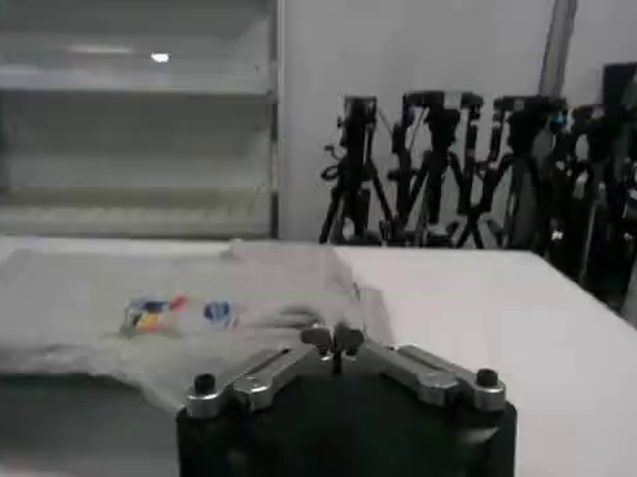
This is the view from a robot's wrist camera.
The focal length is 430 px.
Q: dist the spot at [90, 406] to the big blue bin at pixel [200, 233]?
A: not in this picture
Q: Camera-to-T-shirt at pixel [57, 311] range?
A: 1.7 ft
